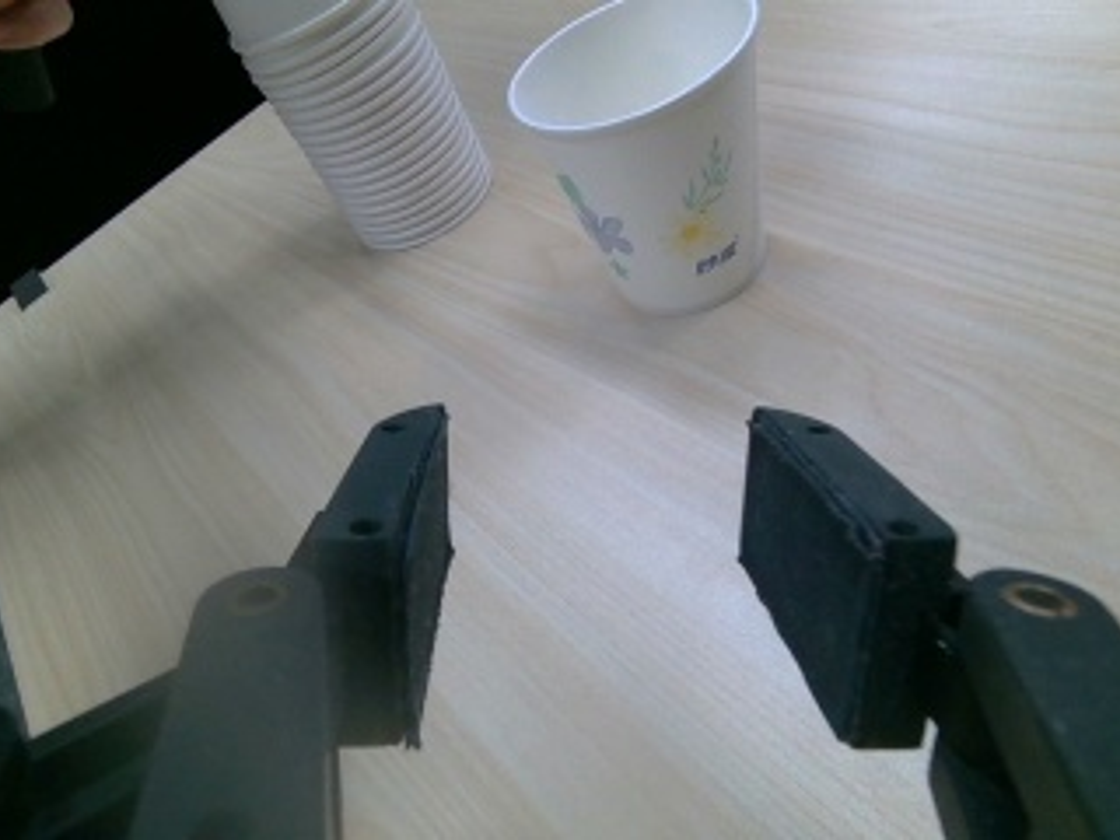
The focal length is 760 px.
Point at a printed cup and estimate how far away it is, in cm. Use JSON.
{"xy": [649, 148], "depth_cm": 19.9}
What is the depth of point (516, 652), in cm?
20.1
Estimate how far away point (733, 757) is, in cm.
16.6
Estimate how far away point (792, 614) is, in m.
0.090
